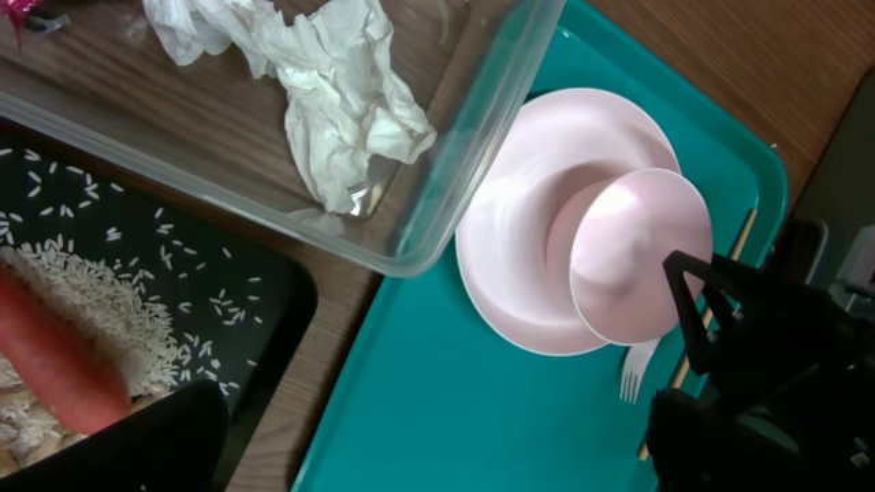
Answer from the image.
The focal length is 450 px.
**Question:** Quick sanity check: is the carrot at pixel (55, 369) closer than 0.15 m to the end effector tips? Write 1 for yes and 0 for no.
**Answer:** 0

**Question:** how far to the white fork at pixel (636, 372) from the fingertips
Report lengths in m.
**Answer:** Approximately 0.323 m.

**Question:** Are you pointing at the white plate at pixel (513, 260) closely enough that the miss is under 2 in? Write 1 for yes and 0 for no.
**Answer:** 0

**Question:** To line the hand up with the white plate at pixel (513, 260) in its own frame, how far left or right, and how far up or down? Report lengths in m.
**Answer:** It's 0.053 m right and 0.075 m down.

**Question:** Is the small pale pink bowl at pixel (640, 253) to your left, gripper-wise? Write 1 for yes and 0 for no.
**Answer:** 0

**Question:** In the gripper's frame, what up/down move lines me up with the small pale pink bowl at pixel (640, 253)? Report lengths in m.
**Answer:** Move 0.084 m down.

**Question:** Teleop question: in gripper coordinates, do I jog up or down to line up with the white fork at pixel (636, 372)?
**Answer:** You'd move down.

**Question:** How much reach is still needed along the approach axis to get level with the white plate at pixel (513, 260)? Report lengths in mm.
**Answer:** 209 mm more.

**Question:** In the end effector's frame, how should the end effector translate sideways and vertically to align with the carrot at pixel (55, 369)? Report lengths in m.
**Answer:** Shift 0.194 m left and 0.081 m down.

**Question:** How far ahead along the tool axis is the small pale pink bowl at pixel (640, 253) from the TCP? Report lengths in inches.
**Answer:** 9.4 in forward.

